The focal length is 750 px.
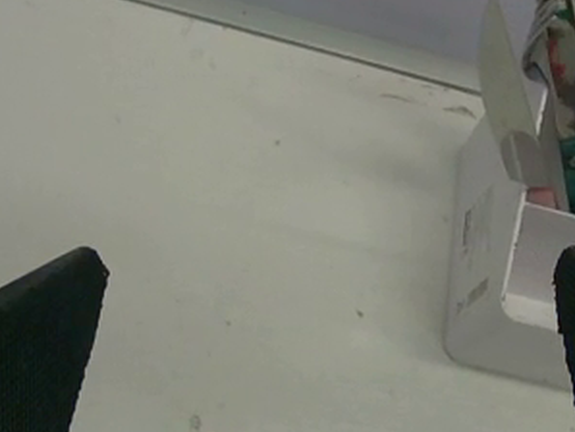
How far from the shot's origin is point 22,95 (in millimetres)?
416

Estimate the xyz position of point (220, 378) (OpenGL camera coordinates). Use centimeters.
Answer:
(-3.1, -7.7, -36.7)

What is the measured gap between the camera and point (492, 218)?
365mm

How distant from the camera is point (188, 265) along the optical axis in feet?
1.279

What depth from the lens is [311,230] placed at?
412 millimetres

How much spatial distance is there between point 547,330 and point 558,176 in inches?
3.07

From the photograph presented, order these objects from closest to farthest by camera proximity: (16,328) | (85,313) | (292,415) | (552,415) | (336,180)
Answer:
(16,328), (85,313), (292,415), (552,415), (336,180)

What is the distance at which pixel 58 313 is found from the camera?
138 mm

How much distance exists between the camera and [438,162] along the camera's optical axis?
0.449 meters

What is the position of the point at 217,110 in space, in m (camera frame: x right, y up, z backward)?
(-0.040, 0.061, -0.436)

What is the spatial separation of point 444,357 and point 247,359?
0.103m

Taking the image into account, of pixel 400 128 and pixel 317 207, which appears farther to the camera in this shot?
pixel 400 128

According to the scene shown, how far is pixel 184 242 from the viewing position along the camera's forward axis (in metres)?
0.395

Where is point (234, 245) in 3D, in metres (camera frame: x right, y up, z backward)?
(-0.027, -0.015, -0.399)

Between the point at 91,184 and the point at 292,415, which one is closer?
the point at 292,415

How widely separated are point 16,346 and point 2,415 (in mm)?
10

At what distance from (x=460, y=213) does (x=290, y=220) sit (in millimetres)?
97

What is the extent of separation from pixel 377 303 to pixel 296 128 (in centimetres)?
11.4

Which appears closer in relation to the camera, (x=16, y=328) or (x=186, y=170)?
(x=16, y=328)

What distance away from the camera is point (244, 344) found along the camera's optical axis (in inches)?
14.82

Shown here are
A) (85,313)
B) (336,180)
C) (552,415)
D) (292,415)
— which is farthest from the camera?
(336,180)

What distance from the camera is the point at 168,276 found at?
38.5 cm

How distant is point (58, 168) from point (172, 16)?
0.406ft
